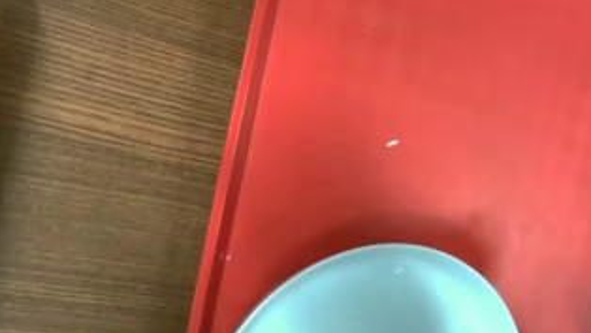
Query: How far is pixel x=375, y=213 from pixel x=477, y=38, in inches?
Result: ~4.2 inches
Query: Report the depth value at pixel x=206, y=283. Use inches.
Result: ~11.0 inches
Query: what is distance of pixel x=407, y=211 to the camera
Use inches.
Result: ~12.6 inches
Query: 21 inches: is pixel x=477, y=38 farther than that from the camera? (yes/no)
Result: no
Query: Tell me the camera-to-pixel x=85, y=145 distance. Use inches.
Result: ~10.0 inches
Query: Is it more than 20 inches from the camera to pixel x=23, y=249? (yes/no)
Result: no
